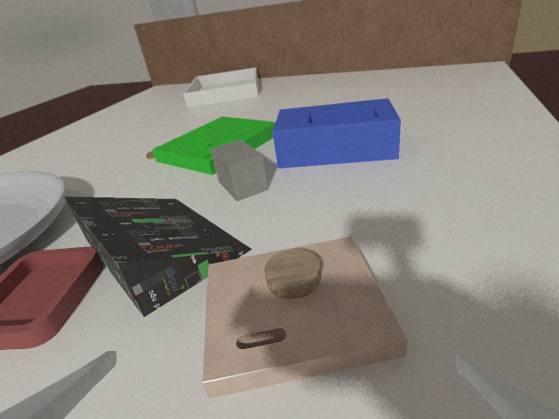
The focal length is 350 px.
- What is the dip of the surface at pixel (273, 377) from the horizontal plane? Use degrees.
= 90
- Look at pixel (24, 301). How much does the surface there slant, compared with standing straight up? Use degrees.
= 90
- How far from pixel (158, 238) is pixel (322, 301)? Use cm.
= 14
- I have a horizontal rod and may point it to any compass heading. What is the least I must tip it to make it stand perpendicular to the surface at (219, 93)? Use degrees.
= 1
